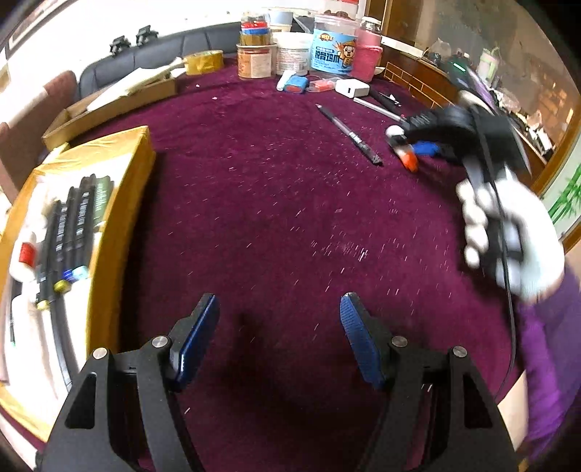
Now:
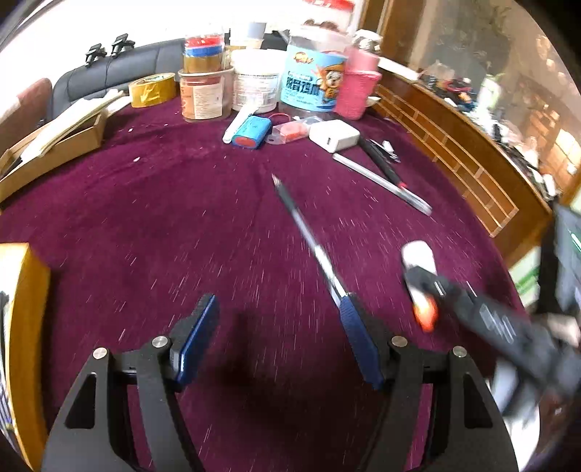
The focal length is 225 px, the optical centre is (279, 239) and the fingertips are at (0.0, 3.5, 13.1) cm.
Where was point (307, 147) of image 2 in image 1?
[335, 94]
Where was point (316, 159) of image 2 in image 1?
[342, 101]
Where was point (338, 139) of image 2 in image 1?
[355, 88]
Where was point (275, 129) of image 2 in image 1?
[311, 83]
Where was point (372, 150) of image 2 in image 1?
[380, 98]
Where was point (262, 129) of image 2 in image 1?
[303, 82]
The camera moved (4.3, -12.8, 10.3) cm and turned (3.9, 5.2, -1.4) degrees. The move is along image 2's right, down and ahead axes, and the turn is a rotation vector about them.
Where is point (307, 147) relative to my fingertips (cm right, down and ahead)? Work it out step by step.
In image 1: (335, 94)
Lens distortion: too large to triangulate
Estimated depth ≈ 28.6 cm
Right of the camera ≈ 3.8 cm
Down from the camera ≈ -12.4 cm
From the fingertips = (right, down, depth) - fingertips = (3.8, -12.4, 28.6) - (0.0, 3.5, 13.1) = (3.8, -15.9, 15.5) cm
Between the fingers? no
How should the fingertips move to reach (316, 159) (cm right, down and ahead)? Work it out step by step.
In image 1: (342, 101)
Lens distortion: too large to triangulate
Estimated depth ≈ 27.1 cm
Right of the camera ≈ 4.7 cm
Down from the camera ≈ -10.1 cm
From the fingertips = (right, down, depth) - fingertips = (4.7, -10.1, 27.1) - (0.0, 3.5, 13.1) = (4.7, -13.6, 14.0) cm
Between the fingers? no
